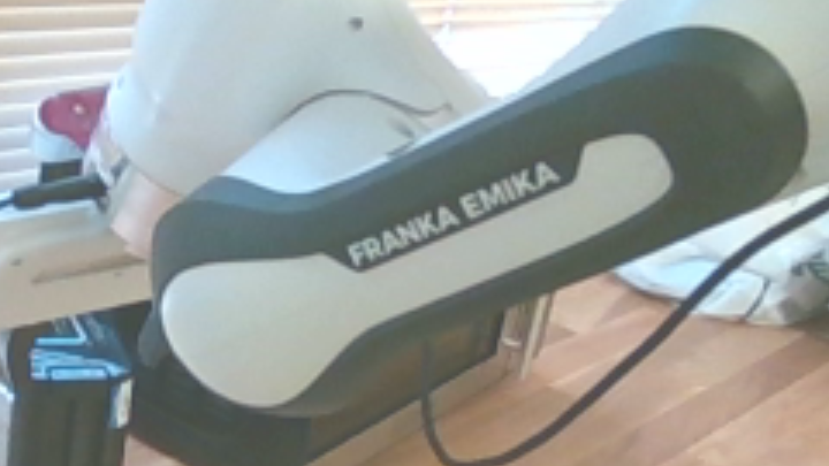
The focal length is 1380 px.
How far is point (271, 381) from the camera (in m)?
0.512
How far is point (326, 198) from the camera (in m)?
0.475
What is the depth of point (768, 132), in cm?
39.0
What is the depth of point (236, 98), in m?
0.560
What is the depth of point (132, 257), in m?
0.687
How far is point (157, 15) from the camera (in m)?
0.559
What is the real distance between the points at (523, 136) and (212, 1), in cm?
16.6
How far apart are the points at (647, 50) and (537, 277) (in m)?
0.081
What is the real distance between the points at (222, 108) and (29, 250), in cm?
12.5
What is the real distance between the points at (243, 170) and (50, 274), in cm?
17.4
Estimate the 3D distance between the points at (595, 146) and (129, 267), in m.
0.324
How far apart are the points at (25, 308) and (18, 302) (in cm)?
1.0
